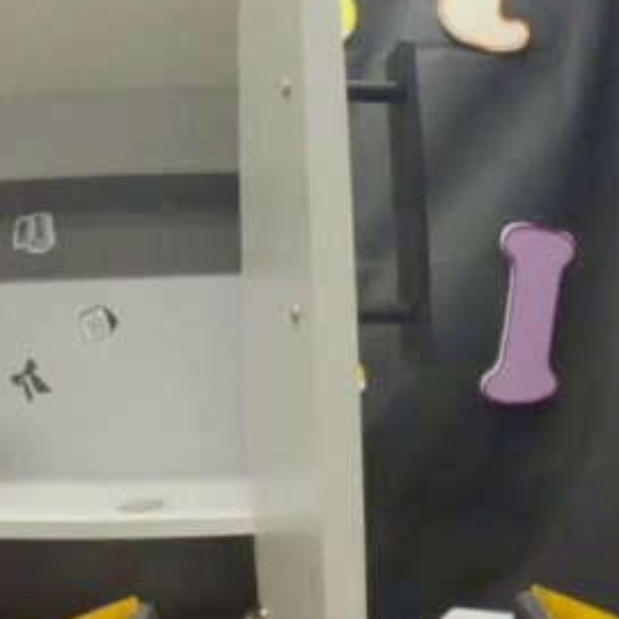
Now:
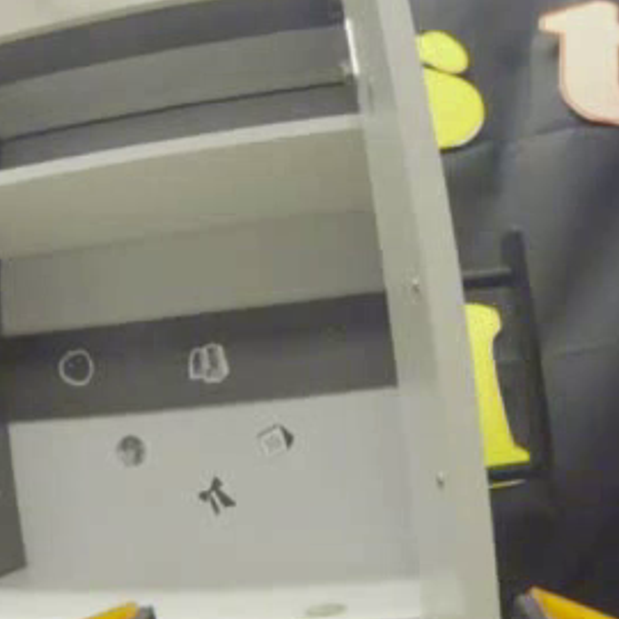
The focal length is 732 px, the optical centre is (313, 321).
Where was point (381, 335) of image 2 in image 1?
[228, 220]
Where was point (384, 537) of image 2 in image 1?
[211, 436]
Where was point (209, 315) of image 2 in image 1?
[42, 182]
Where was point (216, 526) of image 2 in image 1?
[28, 412]
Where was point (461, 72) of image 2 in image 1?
out of view
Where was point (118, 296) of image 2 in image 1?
out of view
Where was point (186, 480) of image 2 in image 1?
out of view
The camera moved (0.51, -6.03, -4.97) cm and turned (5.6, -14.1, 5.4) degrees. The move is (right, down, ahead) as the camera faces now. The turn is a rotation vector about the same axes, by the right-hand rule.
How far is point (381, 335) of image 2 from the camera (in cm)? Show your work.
Match in image 1: (228, 220)
Lens distortion: too large to triangulate
Depth ≈ 84.0 cm
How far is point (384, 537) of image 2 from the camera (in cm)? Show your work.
Match in image 1: (211, 436)
Lens distortion: too large to triangulate
Depth ≈ 82.1 cm
